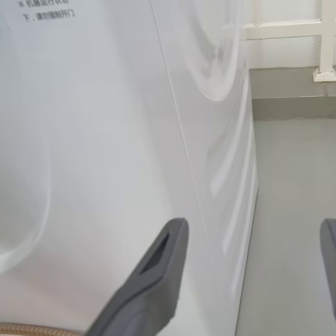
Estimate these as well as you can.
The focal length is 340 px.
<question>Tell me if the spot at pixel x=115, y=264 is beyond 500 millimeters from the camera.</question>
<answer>no</answer>
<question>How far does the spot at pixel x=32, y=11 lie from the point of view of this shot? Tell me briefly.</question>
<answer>That's 177 millimeters.</answer>
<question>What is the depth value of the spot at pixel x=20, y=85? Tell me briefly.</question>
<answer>Maybe 230 millimeters.</answer>
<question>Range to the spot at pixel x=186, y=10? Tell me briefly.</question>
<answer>Roughly 252 millimeters from the viewpoint.</answer>
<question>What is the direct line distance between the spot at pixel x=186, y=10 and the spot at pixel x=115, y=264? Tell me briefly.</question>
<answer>It comes to 212 millimeters.</answer>
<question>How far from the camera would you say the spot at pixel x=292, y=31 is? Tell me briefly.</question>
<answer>860 millimeters.</answer>
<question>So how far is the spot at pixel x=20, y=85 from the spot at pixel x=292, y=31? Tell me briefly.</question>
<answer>Close to 823 millimeters.</answer>
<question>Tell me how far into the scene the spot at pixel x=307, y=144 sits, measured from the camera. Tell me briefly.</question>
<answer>791 millimeters, roughly.</answer>
